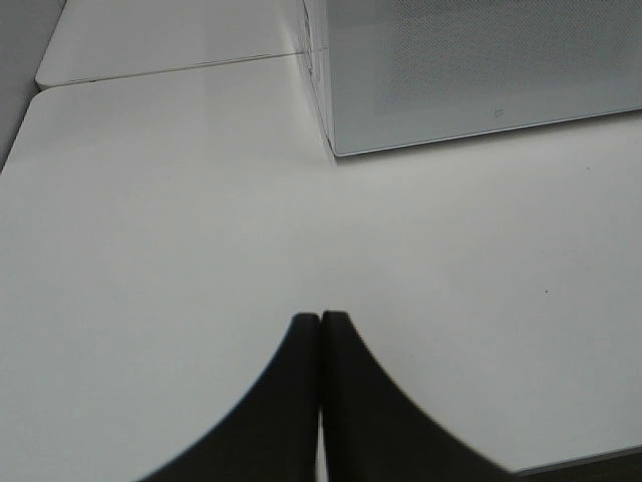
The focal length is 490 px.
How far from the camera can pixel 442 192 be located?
1.611 feet

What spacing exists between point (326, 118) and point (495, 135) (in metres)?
0.187

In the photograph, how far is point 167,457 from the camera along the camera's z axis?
0.347 meters

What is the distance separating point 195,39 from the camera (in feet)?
2.406

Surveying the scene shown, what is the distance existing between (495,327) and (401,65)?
0.235 m

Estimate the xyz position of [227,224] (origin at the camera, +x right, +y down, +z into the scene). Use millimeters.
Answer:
(-90, 5, 486)

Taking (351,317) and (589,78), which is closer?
(351,317)

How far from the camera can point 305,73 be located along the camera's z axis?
0.652 meters

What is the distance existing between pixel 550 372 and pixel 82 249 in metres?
0.420

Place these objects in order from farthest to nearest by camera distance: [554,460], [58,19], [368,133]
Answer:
[58,19] > [368,133] > [554,460]

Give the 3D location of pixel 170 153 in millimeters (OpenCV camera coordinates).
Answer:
(-170, -75, 565)

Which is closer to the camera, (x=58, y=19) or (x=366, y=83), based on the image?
(x=366, y=83)

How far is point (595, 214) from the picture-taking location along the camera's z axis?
0.458m

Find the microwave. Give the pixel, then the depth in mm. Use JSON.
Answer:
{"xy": [451, 65], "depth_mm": 450}

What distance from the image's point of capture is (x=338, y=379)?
8.8 cm

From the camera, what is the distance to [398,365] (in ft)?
1.239

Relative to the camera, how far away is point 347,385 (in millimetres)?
84

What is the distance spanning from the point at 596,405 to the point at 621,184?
231 millimetres
